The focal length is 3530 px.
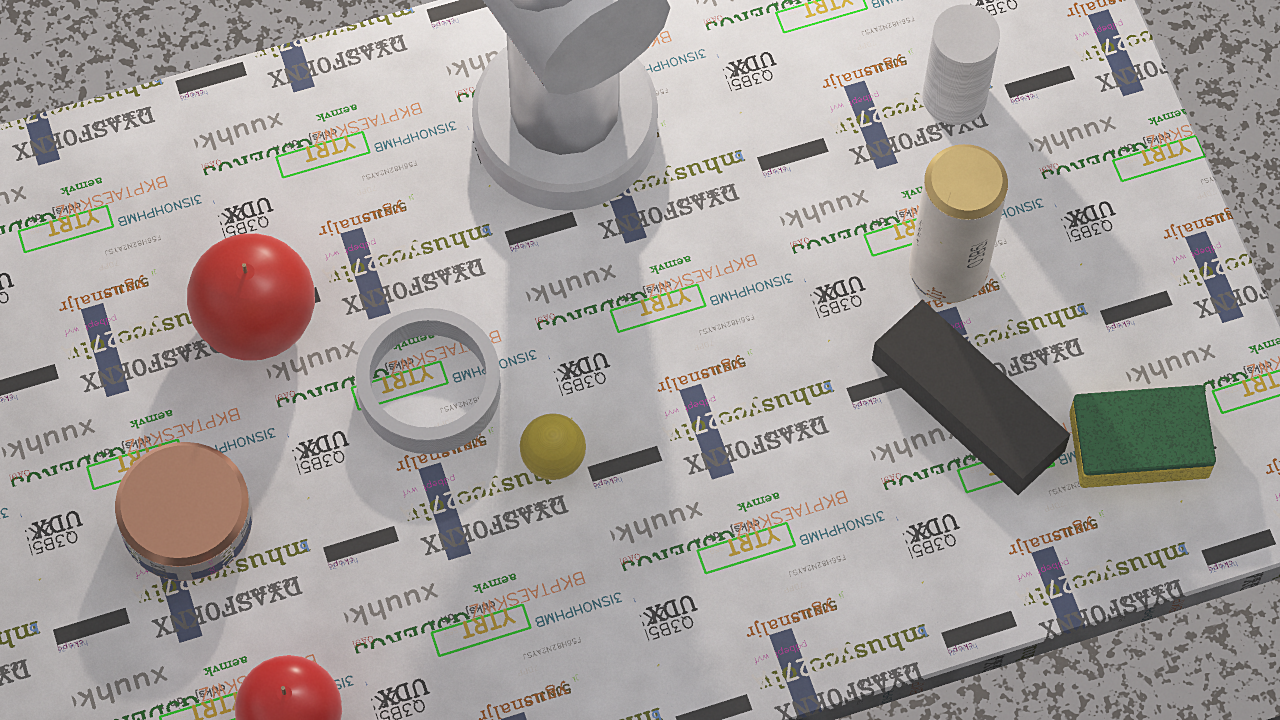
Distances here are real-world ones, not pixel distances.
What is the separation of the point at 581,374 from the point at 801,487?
0.537 feet

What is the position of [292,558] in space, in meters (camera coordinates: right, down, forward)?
(-0.223, 0.127, 2.268)

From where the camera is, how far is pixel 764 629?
2.25 meters

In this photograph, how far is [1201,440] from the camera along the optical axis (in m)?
2.28

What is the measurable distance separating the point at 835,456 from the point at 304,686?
383 millimetres

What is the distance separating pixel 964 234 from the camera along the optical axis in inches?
88.40

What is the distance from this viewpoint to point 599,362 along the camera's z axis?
2.33 m

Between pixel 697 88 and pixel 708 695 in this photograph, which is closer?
pixel 708 695

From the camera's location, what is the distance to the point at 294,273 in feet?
7.47

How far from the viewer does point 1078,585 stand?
2265mm

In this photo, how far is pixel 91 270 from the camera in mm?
2349

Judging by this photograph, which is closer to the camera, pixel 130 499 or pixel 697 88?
pixel 130 499

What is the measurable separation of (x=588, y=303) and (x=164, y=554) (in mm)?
330

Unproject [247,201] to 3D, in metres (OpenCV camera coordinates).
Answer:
(-0.263, -0.106, 2.371)

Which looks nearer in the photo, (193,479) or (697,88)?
(193,479)

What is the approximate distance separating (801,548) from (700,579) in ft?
0.23

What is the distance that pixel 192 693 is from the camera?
87.81 inches
